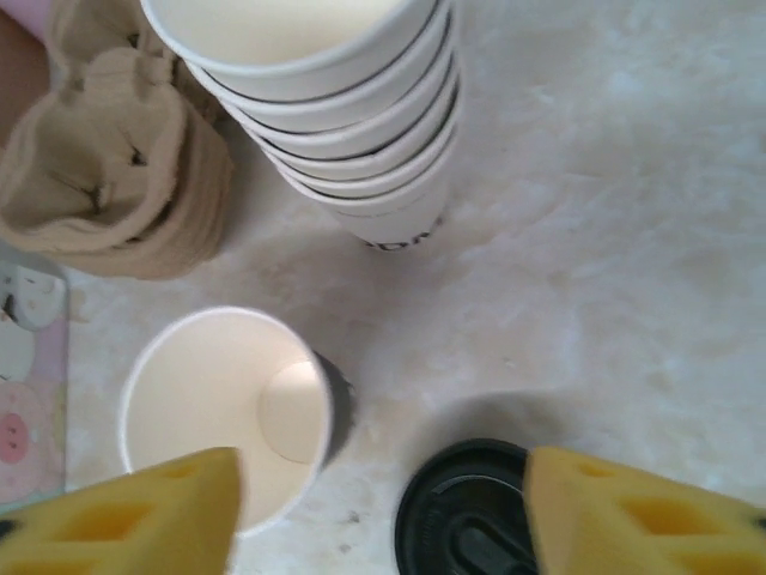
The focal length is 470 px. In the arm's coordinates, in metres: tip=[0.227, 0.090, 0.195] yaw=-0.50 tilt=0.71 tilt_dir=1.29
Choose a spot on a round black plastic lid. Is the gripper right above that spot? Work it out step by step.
Round black plastic lid: pixel (461, 520)
Spot straight below the gripper: (444, 430)
Offset right in the picture ≈ 0.010 m
Offset up in the picture ≈ -0.037 m
Picture right, in the arm's axes = (cos(yaw), sin(yaw)) = (cos(-0.50), sin(-0.50)) = (0.878, -0.479)
Picture up, in the arm's axes = (-sin(yaw), cos(yaw)) = (0.479, 0.878)
Move = offset right × picture right + offset up × picture up = 0.010 × (0.878, -0.479) + (-0.037) × (0.479, 0.878) = (-0.009, -0.037) m
New position = tip + move = (0.227, 0.090) + (-0.009, -0.037) = (0.218, 0.053) m
Distance to move = √((-0.009)² + (-0.037)²) = 0.038 m
Lined up (within 0.02 m)? 0.038 ≥ 0.02, so no
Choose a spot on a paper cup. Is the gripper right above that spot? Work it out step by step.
Paper cup: pixel (228, 377)
Spot straight below the gripper: (444, 430)
Offset right in the picture ≈ -0.114 m
Offset up in the picture ≈ 0.029 m
Picture right, in the arm's axes = (cos(yaw), sin(yaw)) = (cos(-0.50), sin(-0.50)) = (0.878, -0.479)
Picture up, in the arm's axes = (-sin(yaw), cos(yaw)) = (0.479, 0.878)
Move = offset right × picture right + offset up × picture up = -0.114 × (0.878, -0.479) + 0.029 × (0.479, 0.878) = (-0.086, 0.080) m
New position = tip + move = (0.227, 0.090) + (-0.086, 0.080) = (0.141, 0.170) m
Distance to move = √((-0.086)² + 0.080²) = 0.117 m
Lined up (within 0.02 m)? 0.117 ≥ 0.02, so no
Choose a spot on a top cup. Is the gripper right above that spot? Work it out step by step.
Top cup: pixel (275, 50)
Spot straight below the gripper: (444, 430)
Offset right in the picture ≈ -0.046 m
Offset up in the picture ≈ 0.138 m
Picture right, in the arm's axes = (cos(yaw), sin(yaw)) = (cos(-0.50), sin(-0.50)) = (0.878, -0.479)
Picture up, in the arm's axes = (-sin(yaw), cos(yaw)) = (0.479, 0.878)
Move = offset right × picture right + offset up × picture up = -0.046 × (0.878, -0.479) + 0.138 × (0.479, 0.878) = (0.026, 0.143) m
New position = tip + move = (0.227, 0.090) + (0.026, 0.143) = (0.253, 0.233) m
Distance to move = √(0.026² + 0.143²) = 0.145 m
Lined up (within 0.02 m)? 0.145 ≥ 0.02, so no
